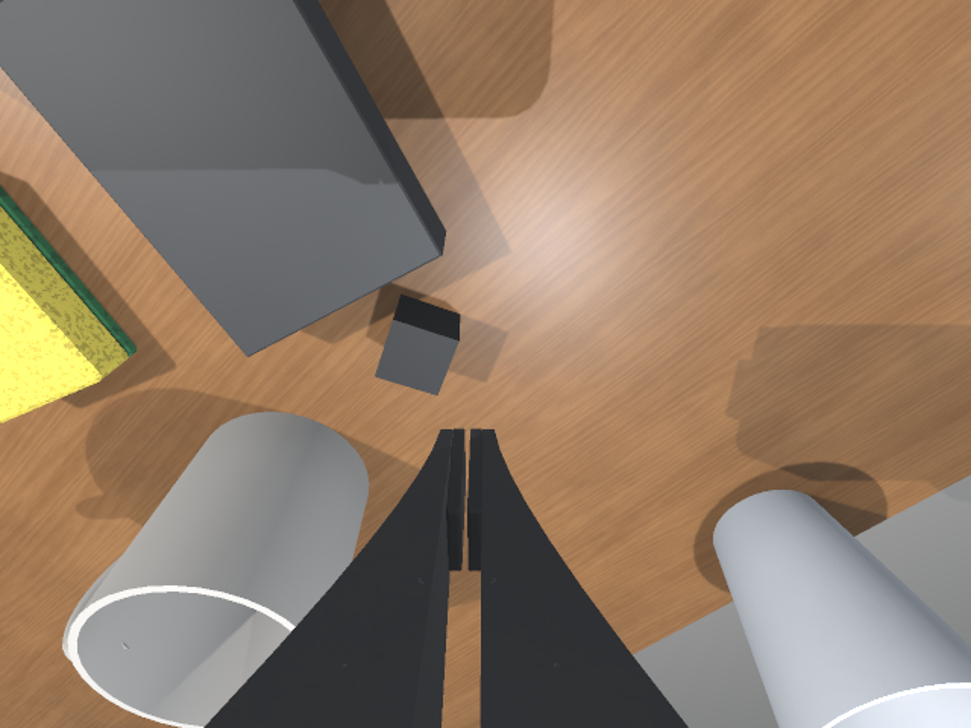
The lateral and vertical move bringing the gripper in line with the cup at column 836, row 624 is 149mm right and 136mm down.
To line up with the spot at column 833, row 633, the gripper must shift right.
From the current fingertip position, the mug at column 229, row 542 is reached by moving 88mm left, 84mm down and 59mm forward.
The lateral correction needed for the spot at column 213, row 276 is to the left.
